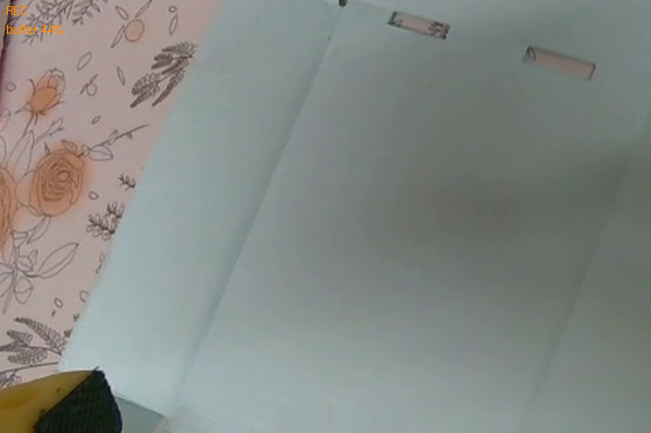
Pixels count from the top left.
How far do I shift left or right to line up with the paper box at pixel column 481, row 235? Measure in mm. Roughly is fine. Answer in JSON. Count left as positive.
{"left_mm": -24}
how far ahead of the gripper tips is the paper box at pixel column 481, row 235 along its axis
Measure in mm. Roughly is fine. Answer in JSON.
{"result_mm": 72}
